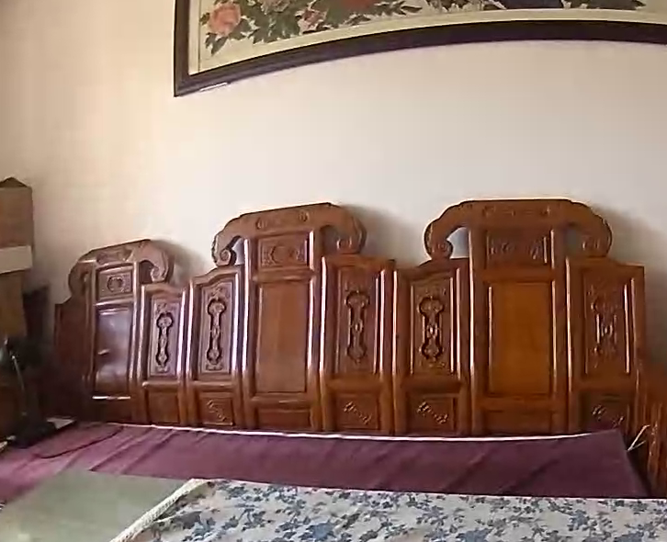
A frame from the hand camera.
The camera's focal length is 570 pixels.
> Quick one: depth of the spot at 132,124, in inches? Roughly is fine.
Its depth is about 81 inches.
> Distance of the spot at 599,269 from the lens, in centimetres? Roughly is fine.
It's roughly 143 centimetres from the lens.
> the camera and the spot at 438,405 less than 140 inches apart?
yep
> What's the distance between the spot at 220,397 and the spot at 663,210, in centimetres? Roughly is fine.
It comes to 147 centimetres.
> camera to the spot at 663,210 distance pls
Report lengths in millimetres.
It's 1418 millimetres away.
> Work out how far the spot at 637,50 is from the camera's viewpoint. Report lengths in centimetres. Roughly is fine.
143 centimetres, roughly.
